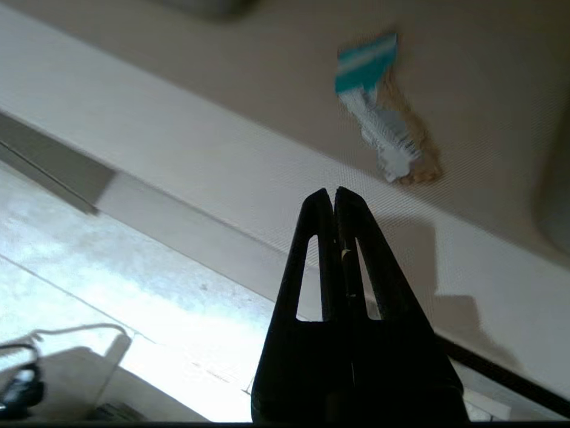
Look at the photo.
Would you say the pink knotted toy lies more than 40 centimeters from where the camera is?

No pink knotted toy in view.

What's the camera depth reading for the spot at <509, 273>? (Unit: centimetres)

24.4 centimeters.

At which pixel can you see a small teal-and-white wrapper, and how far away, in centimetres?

<375, 109>, 27.1 centimeters

